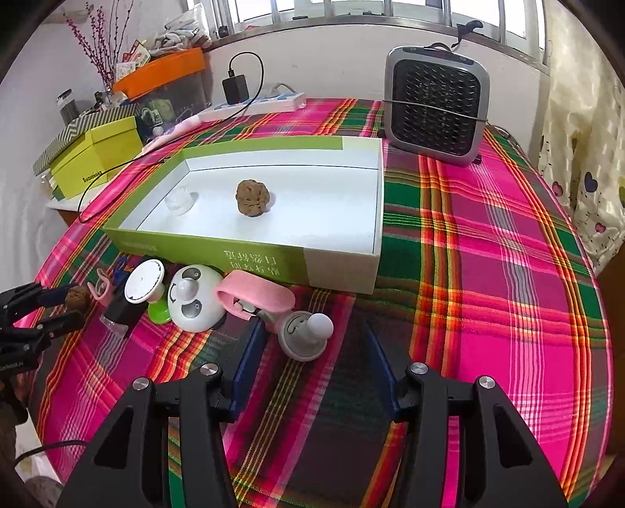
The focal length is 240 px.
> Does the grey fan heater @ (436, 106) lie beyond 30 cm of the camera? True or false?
false
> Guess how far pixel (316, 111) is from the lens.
38.5 cm
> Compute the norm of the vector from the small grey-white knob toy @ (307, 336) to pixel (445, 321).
8.1 cm
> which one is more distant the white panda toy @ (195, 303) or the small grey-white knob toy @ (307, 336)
the white panda toy
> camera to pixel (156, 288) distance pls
12.0 cm
